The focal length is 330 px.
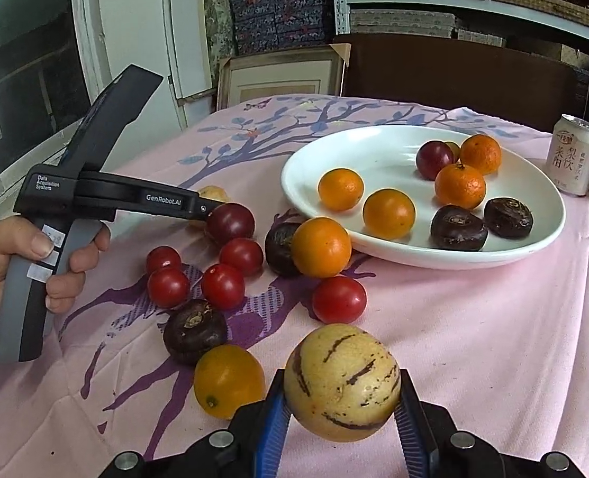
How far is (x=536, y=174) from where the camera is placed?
0.847ft

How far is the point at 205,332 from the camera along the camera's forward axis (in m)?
0.175

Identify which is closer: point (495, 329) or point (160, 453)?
point (160, 453)

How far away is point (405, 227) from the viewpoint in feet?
0.704

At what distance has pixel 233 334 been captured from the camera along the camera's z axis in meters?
0.194

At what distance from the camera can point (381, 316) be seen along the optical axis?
0.187 m

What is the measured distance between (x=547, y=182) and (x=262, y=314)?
0.928ft

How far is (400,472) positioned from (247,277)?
0.530 feet

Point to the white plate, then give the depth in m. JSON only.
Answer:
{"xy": [384, 158], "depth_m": 0.353}

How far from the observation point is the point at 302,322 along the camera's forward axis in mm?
194

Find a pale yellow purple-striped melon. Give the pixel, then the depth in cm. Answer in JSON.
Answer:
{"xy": [342, 391], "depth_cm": 8.7}

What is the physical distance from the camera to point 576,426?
0.099 m

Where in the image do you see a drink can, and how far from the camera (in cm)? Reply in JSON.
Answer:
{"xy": [572, 153], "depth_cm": 25.8}

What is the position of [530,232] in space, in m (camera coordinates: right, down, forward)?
(0.187, -0.013, 0.213)

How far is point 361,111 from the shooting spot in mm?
532

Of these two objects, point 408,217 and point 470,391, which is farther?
point 408,217

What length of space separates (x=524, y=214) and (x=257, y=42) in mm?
1558

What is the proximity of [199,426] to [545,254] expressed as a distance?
27.8cm

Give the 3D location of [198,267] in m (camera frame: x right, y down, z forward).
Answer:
(-0.078, 0.021, 0.254)

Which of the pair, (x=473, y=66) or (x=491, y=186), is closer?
(x=491, y=186)
